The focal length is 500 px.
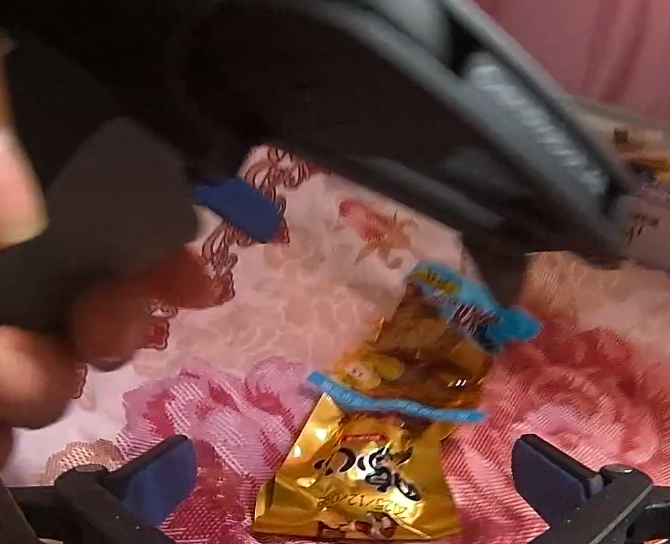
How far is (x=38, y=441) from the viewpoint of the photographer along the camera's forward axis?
0.152 meters

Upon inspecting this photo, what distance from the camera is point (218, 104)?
8.5cm

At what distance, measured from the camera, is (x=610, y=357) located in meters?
0.206

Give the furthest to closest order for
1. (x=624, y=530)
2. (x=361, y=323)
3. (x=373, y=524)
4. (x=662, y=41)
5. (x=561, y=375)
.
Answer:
1. (x=662, y=41)
2. (x=361, y=323)
3. (x=561, y=375)
4. (x=373, y=524)
5. (x=624, y=530)

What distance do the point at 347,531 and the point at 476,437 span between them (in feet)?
0.212

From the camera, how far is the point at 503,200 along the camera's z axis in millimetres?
92

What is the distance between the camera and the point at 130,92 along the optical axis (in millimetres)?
81

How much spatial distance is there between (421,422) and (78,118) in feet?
0.481

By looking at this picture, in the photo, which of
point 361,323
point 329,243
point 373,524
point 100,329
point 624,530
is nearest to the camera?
point 624,530

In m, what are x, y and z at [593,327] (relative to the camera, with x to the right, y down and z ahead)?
(0.119, 0.023, 0.210)

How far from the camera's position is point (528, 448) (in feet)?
0.374

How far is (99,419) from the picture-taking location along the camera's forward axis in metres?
0.172

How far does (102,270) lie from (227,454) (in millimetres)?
98

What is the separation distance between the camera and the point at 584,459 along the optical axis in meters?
0.173

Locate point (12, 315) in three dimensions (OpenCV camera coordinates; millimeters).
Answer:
(-60, 7, 80)

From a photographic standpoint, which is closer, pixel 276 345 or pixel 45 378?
pixel 45 378

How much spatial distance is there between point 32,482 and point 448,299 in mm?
184

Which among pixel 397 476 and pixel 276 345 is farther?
pixel 276 345

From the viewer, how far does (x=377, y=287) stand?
0.832 ft

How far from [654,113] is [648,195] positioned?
415 mm

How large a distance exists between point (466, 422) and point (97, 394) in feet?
0.483

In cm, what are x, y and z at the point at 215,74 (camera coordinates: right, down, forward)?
(-2.0, -3.3, 7.8)
